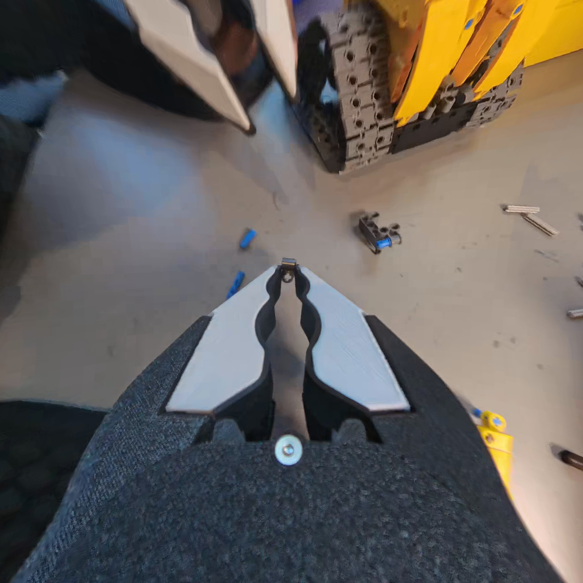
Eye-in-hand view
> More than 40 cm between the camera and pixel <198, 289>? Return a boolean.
false
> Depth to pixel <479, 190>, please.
Roughly 20 cm from the viewpoint.
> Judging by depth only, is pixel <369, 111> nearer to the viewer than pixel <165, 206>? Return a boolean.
true
